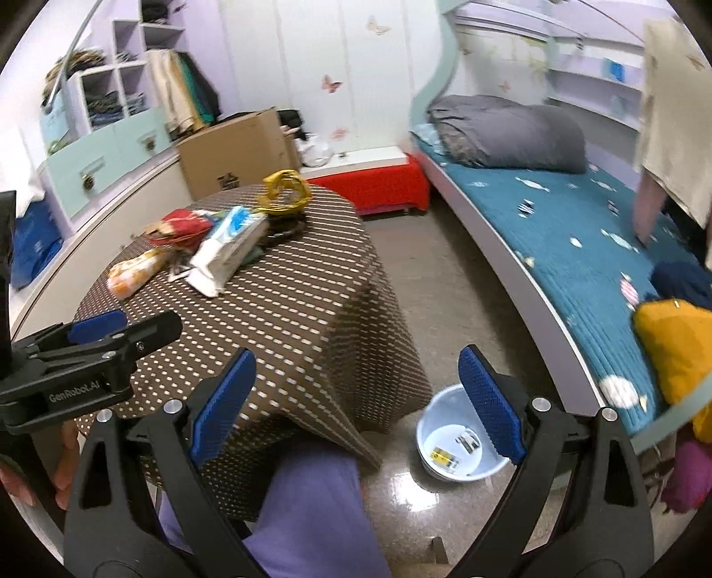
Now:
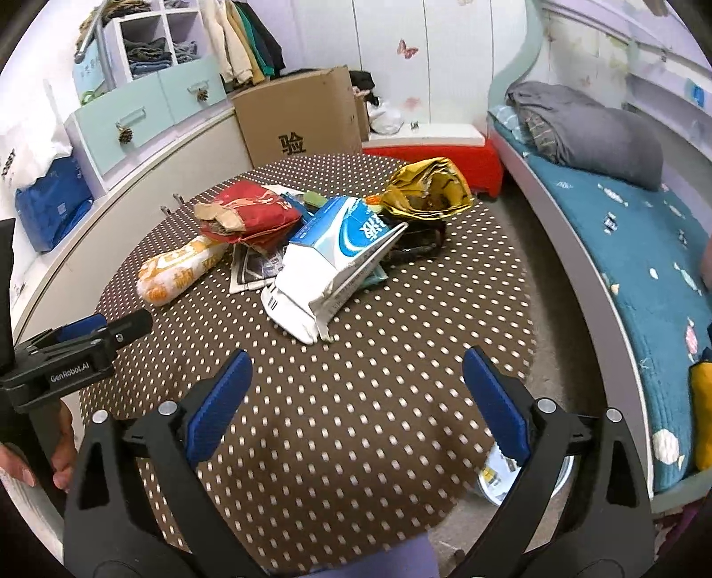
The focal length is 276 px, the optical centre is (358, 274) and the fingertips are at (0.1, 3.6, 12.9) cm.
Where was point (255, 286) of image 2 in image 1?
[185, 274]
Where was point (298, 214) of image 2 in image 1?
[211, 224]
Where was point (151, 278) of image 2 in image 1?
[117, 276]
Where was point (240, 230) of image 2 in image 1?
[172, 234]
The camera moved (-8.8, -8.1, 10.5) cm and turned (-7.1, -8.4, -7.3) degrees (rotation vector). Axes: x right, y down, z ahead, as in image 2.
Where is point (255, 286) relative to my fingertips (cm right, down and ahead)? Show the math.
In image 1: (185, 274)
Lens distortion: too large to triangulate
Depth: about 25.0 cm
Right of the camera: about -9.8 cm
Down from the camera: about 1.2 cm
From the fingertips = (right, down, depth) - fingertips = (-9.8, 1.2, 25.0) - (0.1, 3.6, 12.9) = (-9.9, -2.4, 12.1) cm
Is that point where the fingertips would close? no
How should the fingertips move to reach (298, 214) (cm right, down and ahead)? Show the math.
In image 1: (211, 224)
Lens distortion: too large to triangulate
Depth: about 26.3 cm
Right of the camera: about -5.9 cm
Down from the camera: about -5.9 cm
From the fingertips = (right, down, depth) - fingertips = (-5.9, -5.9, 26.3) - (0.1, 3.6, 12.9) = (-6.0, -9.5, 13.4) cm
Is that point where the fingertips would close? no
